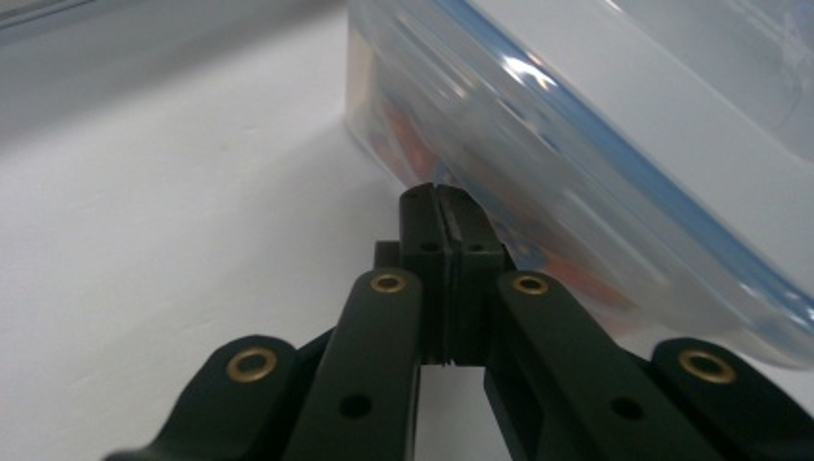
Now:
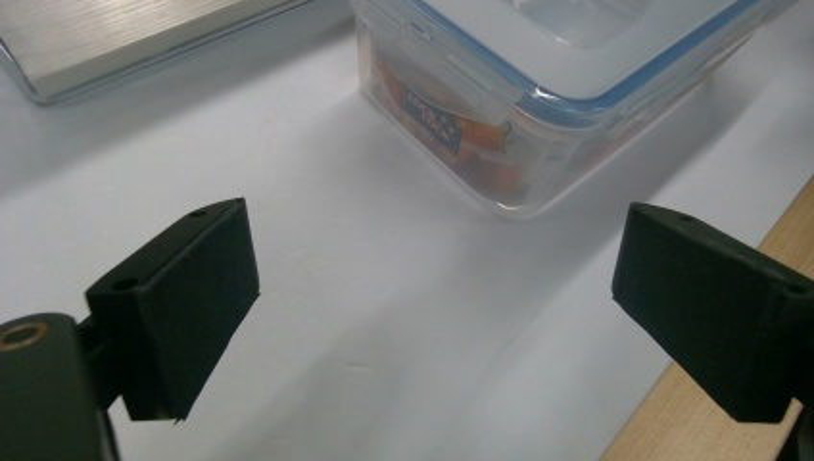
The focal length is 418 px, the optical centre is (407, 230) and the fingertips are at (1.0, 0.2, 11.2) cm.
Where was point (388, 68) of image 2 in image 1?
[409, 124]
